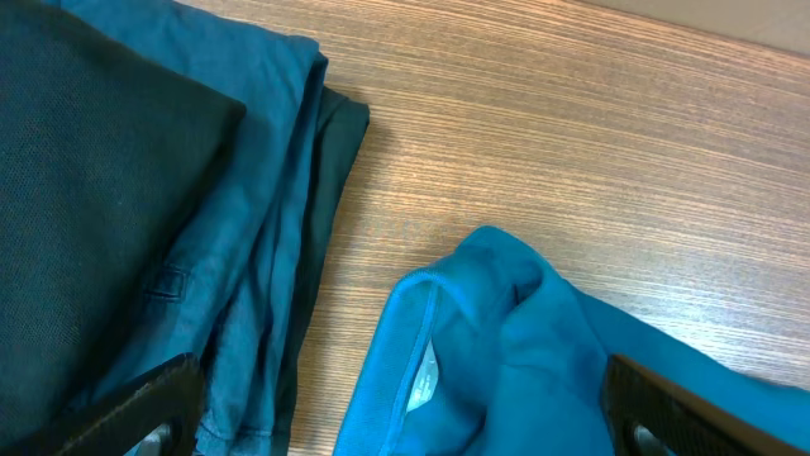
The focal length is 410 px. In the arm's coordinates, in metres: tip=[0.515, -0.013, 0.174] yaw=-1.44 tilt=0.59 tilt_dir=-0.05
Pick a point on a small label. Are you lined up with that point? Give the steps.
Small label: at (425, 380)
Going straight down, the gripper lands at: (370, 311)
Gap right in the picture ≈ 0.034 m
Gap up in the picture ≈ -0.040 m
Picture right, in the arm's axes = (cos(yaw), sin(yaw)) = (cos(-1.44), sin(-1.44)) = (0.130, -0.991)
Picture up, in the arm's axes = (-sin(yaw), cos(yaw)) = (0.991, 0.130)
Move = gap right · picture right + gap up · picture up = 0.034 · (0.130, -0.991) + (-0.040) · (0.991, 0.130) = (-0.035, -0.039) m
Target = tip + move = (0.515, -0.013) + (-0.035, -0.039) = (0.480, -0.052) m
Length of the move = √((-0.035)² + (-0.039)²) = 0.052 m
Lined up (within 0.02 m)? 0.052 ≥ 0.02, so no
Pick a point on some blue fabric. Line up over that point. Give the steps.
Blue fabric: at (524, 335)
Going straight down, the gripper lands at: (370, 311)
Gap right in the picture ≈ 0.093 m
Gap up in the picture ≈ -0.010 m
Picture right, in the arm's axes = (cos(yaw), sin(yaw)) = (cos(-1.44), sin(-1.44)) = (0.130, -0.991)
Picture up, in the arm's axes = (-sin(yaw), cos(yaw)) = (0.991, 0.130)
Move = gap right · picture right + gap up · picture up = 0.093 · (0.130, -0.991) + (-0.010) · (0.991, 0.130) = (0.002, -0.093) m
Target = tip + move = (0.515, -0.013) + (0.002, -0.093) = (0.517, -0.106) m
Length of the move = √(0.002² + (-0.093)²) = 0.093 m
Lined up to begin with (within 0.02 m)? 0.093 ≥ 0.02, so no
